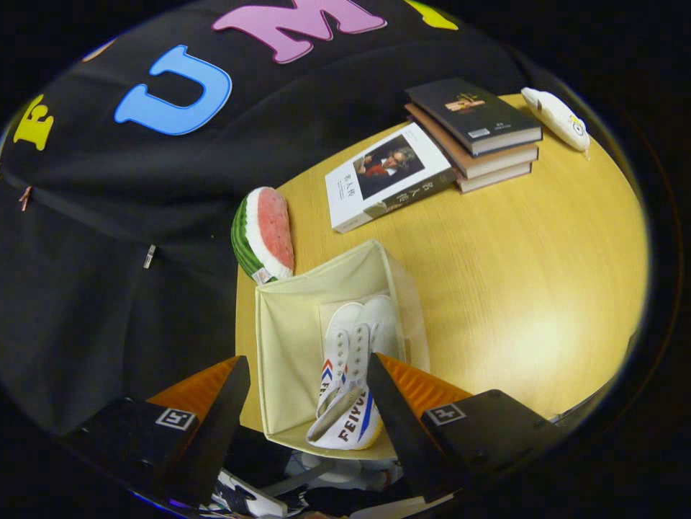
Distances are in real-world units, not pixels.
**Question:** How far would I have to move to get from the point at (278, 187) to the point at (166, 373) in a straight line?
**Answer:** Between the point at (278, 187) and the point at (166, 373), the distance is 93.1 cm.

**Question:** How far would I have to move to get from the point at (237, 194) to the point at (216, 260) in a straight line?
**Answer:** Between the point at (237, 194) and the point at (216, 260), the distance is 39.1 cm.

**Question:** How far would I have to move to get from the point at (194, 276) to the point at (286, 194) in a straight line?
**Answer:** Between the point at (194, 276) and the point at (286, 194), the distance is 62.2 cm.

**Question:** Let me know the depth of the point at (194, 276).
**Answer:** The range from the camera to the point at (194, 276) is 90.4 cm.

